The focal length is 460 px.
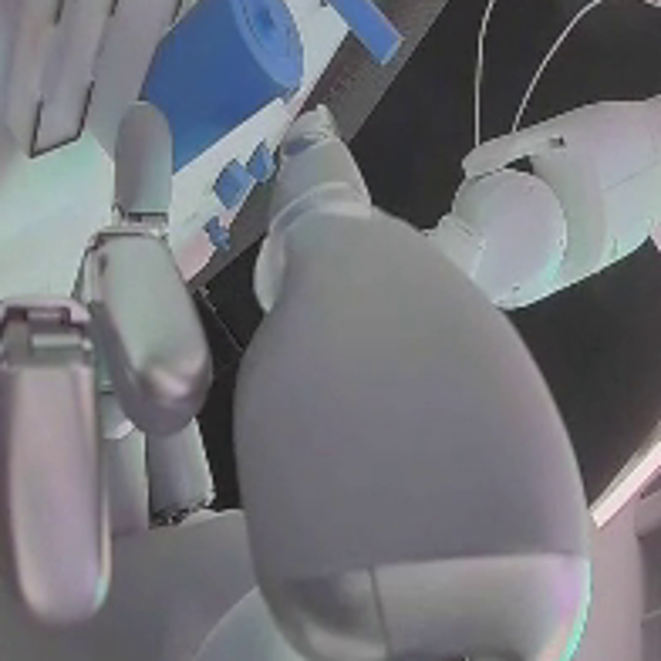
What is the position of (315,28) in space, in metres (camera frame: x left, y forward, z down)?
(0.004, 0.238, -0.138)

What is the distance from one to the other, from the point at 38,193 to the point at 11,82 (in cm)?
5.3

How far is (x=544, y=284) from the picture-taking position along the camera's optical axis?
0.342m

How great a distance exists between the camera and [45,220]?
150 millimetres

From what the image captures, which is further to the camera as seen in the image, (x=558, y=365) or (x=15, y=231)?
(x=558, y=365)

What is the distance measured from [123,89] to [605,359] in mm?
1226

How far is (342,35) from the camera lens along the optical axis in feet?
0.994

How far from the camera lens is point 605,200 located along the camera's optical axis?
0.324m

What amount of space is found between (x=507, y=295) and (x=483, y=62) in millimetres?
493

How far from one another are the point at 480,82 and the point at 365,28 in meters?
0.589

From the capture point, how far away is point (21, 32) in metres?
0.079

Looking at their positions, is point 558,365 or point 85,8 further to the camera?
point 558,365

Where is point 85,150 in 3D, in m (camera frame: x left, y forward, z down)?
(0.087, 0.141, -0.051)

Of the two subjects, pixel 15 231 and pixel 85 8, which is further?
pixel 15 231

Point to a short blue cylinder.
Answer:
(224, 65)

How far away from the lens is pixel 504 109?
0.715 meters

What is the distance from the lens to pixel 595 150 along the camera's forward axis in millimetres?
327

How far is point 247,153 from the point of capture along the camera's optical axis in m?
0.292
